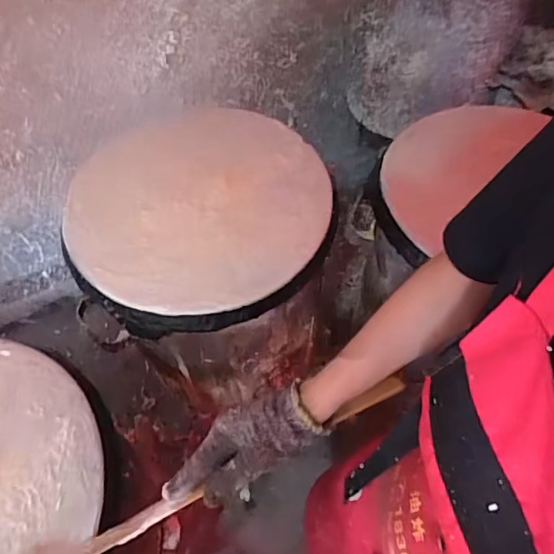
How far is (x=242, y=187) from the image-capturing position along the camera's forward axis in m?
0.69

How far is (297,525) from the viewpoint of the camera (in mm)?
1190

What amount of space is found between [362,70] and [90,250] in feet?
2.64

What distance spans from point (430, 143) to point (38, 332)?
122.0cm

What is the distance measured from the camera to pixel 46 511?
0.48 metres

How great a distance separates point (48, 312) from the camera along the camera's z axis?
1.45m

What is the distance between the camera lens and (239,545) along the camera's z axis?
3.807 ft

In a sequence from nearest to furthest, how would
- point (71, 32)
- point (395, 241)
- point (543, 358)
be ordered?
1. point (543, 358)
2. point (395, 241)
3. point (71, 32)

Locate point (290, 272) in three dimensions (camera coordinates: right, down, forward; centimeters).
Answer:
(1.7, -0.5, 63.1)

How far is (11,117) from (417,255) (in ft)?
2.99

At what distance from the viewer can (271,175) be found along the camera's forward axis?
0.71 metres

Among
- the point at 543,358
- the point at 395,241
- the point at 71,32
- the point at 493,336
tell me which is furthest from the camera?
the point at 71,32

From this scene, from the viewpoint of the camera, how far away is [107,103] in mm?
1114

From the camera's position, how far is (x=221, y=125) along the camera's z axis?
76.5cm

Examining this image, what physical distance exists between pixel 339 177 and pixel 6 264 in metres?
1.07

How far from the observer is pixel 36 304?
1.44m

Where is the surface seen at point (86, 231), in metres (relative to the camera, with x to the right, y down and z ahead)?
(-0.260, -0.062, 0.674)

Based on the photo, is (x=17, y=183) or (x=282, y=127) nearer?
(x=282, y=127)

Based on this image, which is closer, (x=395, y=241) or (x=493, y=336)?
(x=493, y=336)

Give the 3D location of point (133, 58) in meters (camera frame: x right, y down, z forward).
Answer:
(-0.316, -0.483, 1.088)

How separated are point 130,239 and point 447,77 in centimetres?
78.4

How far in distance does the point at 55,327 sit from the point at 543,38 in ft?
4.73

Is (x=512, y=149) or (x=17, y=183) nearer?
(x=512, y=149)
